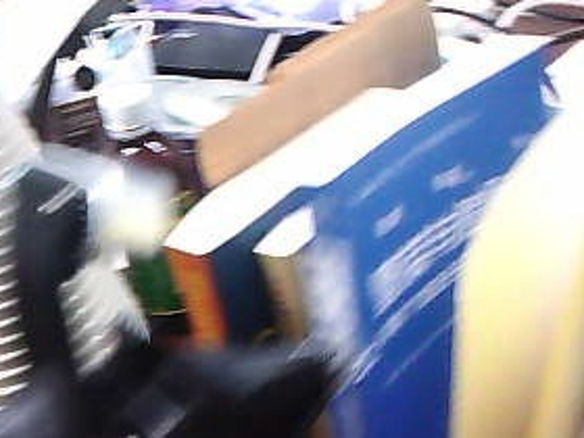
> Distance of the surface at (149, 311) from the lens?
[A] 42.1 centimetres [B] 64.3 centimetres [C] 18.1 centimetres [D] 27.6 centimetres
B
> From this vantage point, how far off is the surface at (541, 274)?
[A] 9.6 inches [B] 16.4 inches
A
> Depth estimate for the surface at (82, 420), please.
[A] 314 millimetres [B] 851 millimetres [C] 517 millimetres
A
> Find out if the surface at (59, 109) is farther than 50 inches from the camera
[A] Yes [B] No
B
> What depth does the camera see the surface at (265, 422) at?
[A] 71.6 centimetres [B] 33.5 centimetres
B
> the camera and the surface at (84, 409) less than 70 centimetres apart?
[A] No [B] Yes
B
